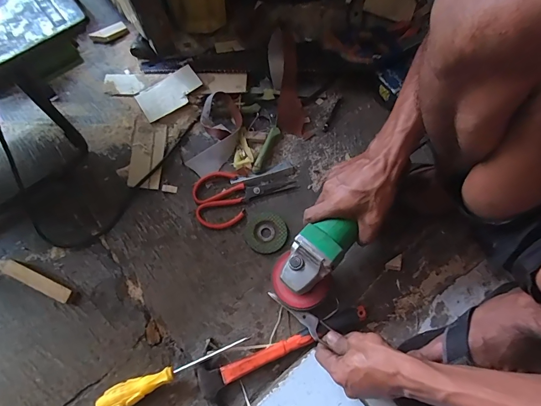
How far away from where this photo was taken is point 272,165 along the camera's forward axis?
0.608m

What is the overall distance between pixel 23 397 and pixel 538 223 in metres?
0.693

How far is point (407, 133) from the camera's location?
0.413 meters

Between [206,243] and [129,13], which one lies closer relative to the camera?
[206,243]

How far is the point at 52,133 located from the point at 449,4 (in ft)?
2.095

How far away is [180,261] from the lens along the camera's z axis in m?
0.543

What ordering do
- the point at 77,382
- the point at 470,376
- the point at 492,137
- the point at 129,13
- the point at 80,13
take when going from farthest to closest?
1. the point at 129,13
2. the point at 77,382
3. the point at 80,13
4. the point at 470,376
5. the point at 492,137

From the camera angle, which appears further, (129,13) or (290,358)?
(129,13)

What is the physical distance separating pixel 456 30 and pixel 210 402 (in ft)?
1.634

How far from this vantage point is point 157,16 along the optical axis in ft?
2.019

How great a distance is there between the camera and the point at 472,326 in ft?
1.513

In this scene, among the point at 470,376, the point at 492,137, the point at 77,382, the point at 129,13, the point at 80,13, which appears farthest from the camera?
the point at 129,13

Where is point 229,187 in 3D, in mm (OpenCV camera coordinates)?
(-70, -26, 583)

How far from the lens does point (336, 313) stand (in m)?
0.520

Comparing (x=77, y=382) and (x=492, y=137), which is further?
(x=77, y=382)

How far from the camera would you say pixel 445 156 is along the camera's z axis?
410mm

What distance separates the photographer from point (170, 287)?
1.731 ft

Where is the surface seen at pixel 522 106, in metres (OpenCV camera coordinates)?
(0.190, -0.072, 0.256)

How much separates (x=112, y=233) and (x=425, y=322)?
509 millimetres

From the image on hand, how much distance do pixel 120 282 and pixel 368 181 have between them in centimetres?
40.3

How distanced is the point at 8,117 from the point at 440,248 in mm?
795

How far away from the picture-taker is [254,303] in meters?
0.524

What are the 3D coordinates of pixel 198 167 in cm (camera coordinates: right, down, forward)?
(-12.6, -6.1, 59.2)
